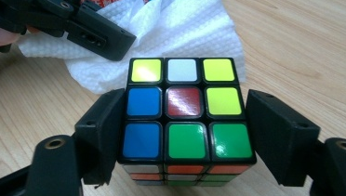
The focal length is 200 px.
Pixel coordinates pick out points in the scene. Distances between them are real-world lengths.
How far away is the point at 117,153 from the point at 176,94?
3.3cm

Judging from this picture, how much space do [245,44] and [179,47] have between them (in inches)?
3.24

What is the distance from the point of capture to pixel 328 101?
0.161 m

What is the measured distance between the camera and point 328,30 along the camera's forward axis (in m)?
0.204

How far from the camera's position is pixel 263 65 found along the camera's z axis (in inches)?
7.08

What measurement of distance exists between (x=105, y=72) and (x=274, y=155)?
0.385ft

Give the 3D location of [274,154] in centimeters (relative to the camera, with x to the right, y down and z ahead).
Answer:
(3.5, 2.0, 7.2)

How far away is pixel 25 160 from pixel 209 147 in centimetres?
13.0

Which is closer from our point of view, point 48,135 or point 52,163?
point 52,163

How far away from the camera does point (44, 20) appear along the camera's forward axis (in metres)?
0.107

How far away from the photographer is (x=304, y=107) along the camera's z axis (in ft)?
0.517

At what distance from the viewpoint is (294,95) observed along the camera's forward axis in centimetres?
16.3

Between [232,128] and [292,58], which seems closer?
[232,128]

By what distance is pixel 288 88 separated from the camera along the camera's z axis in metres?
0.167

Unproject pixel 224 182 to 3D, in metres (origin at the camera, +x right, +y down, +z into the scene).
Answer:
(0.029, 0.048, 0.117)

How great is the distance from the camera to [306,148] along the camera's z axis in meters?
0.064

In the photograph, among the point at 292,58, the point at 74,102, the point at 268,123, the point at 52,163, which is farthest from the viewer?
the point at 292,58
